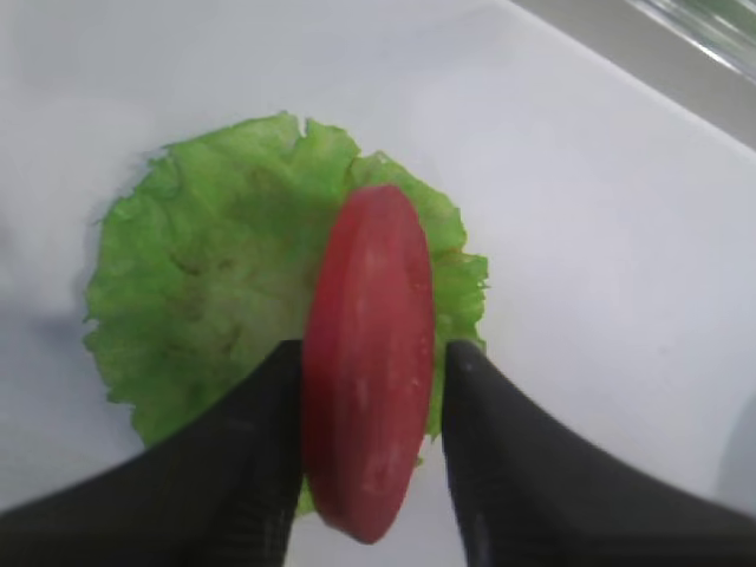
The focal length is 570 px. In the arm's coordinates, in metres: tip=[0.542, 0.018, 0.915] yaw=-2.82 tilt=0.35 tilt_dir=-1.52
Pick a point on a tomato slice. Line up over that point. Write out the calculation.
Tomato slice: pixel (369, 408)
Spot straight below the gripper: (379, 383)
Error right in the image ≈ -0.004 m
Error up in the image ≈ 0.000 m
Image right, in the arm's axes = (cos(yaw), sin(yaw)) = (cos(-2.82), sin(-2.82)) = (-0.949, -0.316)
Image up, in the arm's axes = (-sin(yaw), cos(yaw)) = (0.316, -0.949)
Move = error right × image right + error up × image up = -0.004 × (-0.949, -0.316) + 0.000 × (0.316, -0.949) = (0.004, 0.001) m
Target = tip + move = (0.542, 0.018) + (0.004, 0.001) = (0.546, 0.019) m
Length of the move = √(0.004² + 0.001²) = 0.004 m
Lined up to begin with (within 0.02 m)? 0.004 < 0.02, so yes
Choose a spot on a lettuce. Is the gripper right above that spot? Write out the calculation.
Lettuce: pixel (202, 307)
Spot straight below the gripper: (379, 383)
Error right in the image ≈ -0.047 m
Error up in the image ≈ 0.010 m
Image right, in the arm's axes = (cos(yaw), sin(yaw)) = (cos(-2.82), sin(-2.82)) = (-0.949, -0.316)
Image up, in the arm's axes = (-sin(yaw), cos(yaw)) = (0.316, -0.949)
Move = error right × image right + error up × image up = -0.047 × (-0.949, -0.316) + 0.010 × (0.316, -0.949) = (0.048, 0.005) m
Target = tip + move = (0.542, 0.018) + (0.048, 0.005) = (0.590, 0.023) m
Length of the move = √(0.048² + 0.005²) = 0.048 m
Lined up (within 0.02 m)? 0.048 ≥ 0.02, so no
